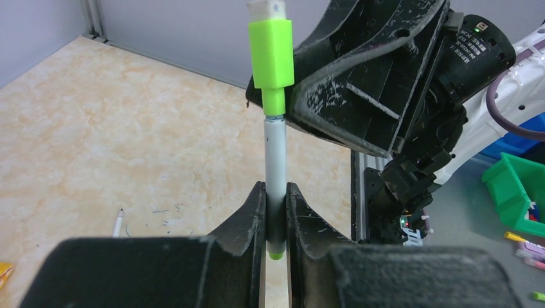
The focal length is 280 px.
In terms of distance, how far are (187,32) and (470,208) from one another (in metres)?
0.799

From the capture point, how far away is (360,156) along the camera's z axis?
64.4 cm

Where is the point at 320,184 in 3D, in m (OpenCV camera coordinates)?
(0.088, 0.062, 0.568)

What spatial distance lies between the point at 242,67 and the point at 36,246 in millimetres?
562

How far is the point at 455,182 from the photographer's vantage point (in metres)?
0.675

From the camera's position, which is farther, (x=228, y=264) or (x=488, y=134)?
(x=488, y=134)

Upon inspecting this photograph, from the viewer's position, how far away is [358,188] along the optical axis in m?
0.582

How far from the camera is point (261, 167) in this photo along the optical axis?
0.557 metres

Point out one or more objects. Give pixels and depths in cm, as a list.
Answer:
- white pen [274, 154]: 11.5 cm
- green cap [272, 54]: 9.9 cm

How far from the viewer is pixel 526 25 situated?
0.557 metres

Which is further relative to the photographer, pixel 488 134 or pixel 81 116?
pixel 81 116

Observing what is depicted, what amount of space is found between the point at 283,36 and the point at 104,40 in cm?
80.1

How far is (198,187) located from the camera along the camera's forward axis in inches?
19.37

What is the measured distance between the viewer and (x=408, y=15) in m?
0.147

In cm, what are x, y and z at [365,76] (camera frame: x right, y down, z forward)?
(4.5, -3.9, 14.0)

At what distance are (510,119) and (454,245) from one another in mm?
316

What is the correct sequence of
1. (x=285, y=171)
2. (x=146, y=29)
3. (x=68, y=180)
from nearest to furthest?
(x=285, y=171) → (x=68, y=180) → (x=146, y=29)

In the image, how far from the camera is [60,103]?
52.9 centimetres
